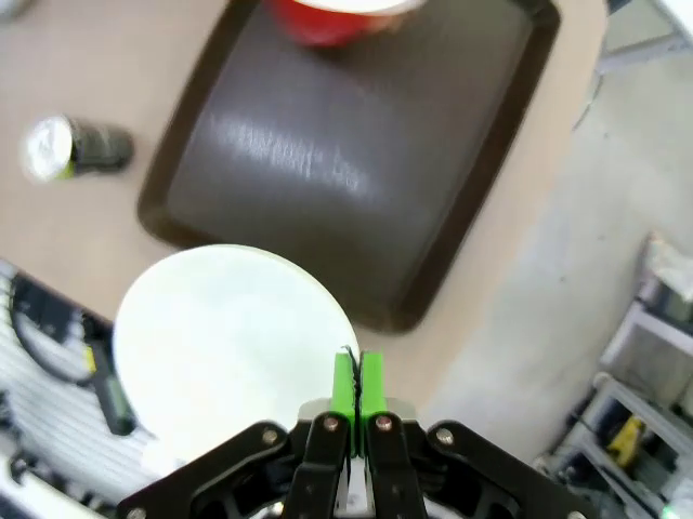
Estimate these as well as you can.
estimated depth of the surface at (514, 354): 145.0 centimeters
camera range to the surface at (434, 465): 9.5 centimeters
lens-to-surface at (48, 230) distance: 34.1 centimeters
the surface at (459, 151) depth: 35.0 centimeters
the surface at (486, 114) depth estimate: 34.2 centimeters
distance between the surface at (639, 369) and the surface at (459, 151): 187.0 centimeters
